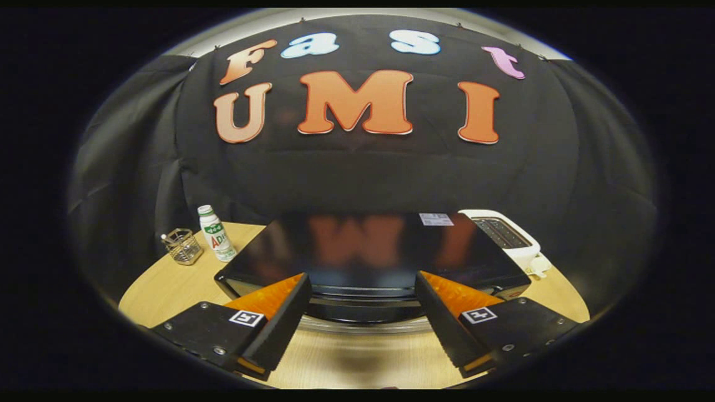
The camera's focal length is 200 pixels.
Input: Could you estimate how far the point at (x=475, y=280) is from the camera? Give it in mm.
Output: approximately 181 mm
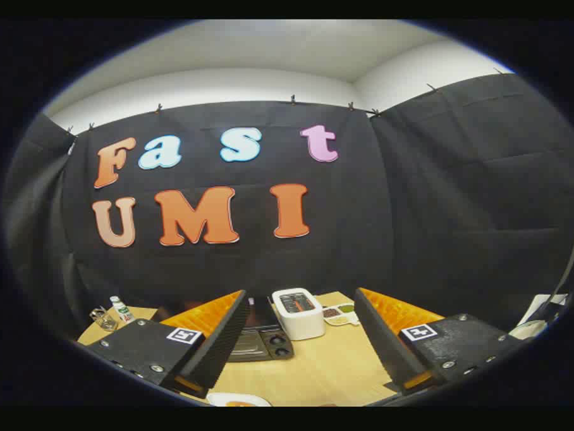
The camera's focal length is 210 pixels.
Input: Could you estimate how far the point at (x=300, y=285) is from the camera? Give it in mm.
Output: approximately 1011 mm
